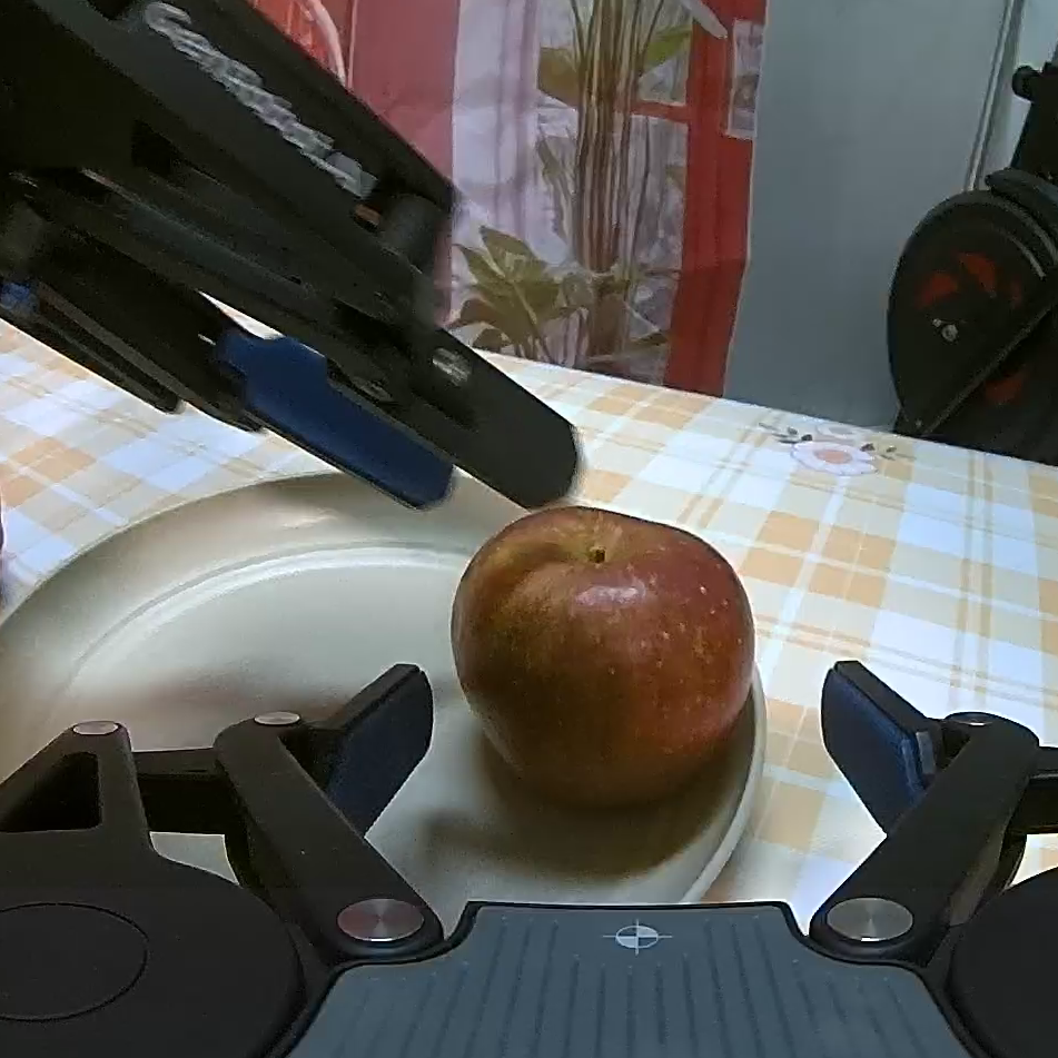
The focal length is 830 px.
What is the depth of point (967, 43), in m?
1.302
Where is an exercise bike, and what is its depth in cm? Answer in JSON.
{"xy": [1014, 278], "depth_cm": 109.3}
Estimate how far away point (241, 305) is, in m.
0.109
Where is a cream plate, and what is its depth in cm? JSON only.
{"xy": [235, 605], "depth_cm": 22.3}
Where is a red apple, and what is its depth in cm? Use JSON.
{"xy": [600, 635], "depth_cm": 14.7}
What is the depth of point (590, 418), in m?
0.380
